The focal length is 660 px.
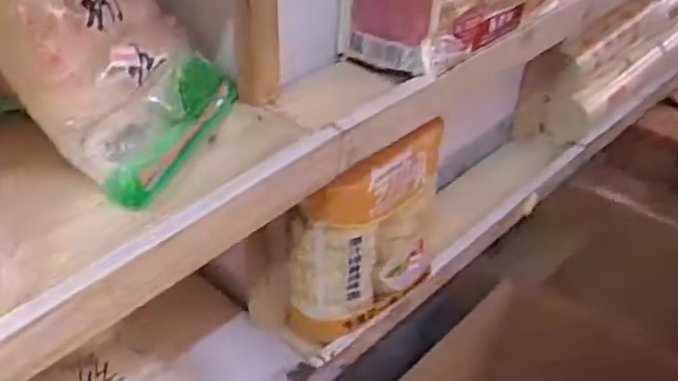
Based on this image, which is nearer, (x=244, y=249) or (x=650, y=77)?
(x=244, y=249)

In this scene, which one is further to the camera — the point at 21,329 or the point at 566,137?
the point at 566,137

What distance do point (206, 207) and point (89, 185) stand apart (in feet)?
0.317

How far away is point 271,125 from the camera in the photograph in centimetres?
52.4

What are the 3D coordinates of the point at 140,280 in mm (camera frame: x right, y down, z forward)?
(-124, 56, 390)

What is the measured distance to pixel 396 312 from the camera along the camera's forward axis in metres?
0.731

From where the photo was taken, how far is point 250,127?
0.522m

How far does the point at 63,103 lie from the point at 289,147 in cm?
16.0

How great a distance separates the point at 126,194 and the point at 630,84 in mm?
842

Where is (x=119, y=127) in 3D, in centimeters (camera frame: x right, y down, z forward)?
(-15.9, -4.5, 46.1)

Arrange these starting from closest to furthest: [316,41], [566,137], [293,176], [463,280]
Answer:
[293,176] < [316,41] < [463,280] < [566,137]

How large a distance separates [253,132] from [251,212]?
0.302 feet

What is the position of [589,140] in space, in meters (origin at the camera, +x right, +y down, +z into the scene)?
(0.345, -0.066, 1.037)

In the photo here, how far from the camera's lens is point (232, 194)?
43.6 centimetres

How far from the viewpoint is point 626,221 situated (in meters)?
1.140

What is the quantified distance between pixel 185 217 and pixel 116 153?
0.280 ft

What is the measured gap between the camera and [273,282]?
68.2 cm

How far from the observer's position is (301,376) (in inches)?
25.74

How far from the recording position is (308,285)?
665 mm

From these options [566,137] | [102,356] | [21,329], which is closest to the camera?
[21,329]

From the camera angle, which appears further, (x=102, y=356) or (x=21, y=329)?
(x=102, y=356)

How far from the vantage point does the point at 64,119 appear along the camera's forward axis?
1.407 ft
